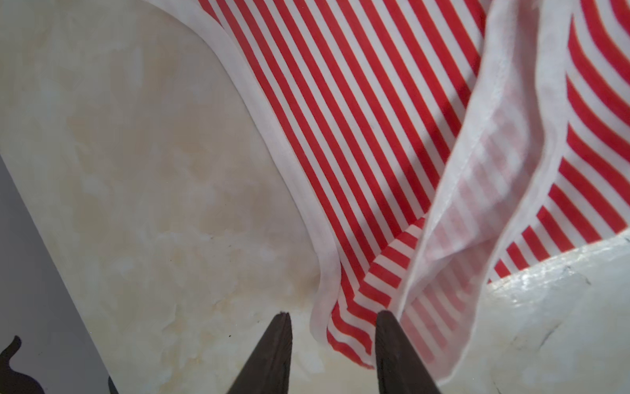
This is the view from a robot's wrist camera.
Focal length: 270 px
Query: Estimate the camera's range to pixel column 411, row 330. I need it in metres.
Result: 0.129
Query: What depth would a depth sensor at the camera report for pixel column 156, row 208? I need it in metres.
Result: 0.188
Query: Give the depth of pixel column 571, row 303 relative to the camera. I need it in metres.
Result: 0.119
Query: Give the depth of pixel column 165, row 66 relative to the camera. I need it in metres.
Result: 0.168
